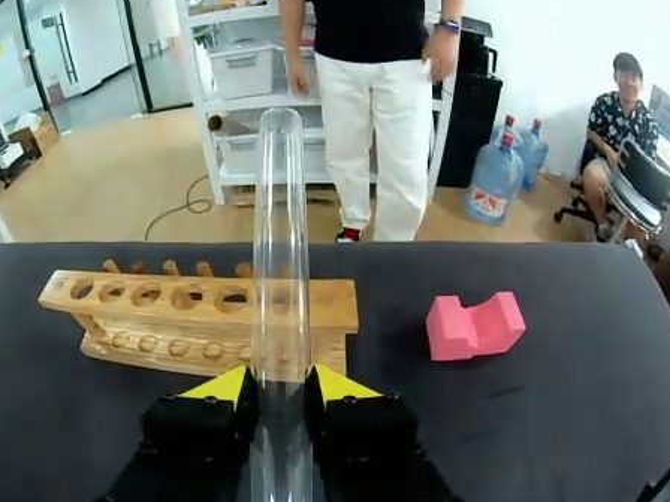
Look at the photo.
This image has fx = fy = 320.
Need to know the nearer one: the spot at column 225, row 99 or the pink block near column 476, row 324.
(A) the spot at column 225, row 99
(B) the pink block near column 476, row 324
B
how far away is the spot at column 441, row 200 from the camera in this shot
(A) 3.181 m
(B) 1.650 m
B
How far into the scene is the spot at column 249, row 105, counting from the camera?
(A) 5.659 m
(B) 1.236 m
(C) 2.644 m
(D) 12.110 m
B
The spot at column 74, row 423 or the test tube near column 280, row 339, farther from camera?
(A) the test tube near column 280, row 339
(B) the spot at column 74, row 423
B
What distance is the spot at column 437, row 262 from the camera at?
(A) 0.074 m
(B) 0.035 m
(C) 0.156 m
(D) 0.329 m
D
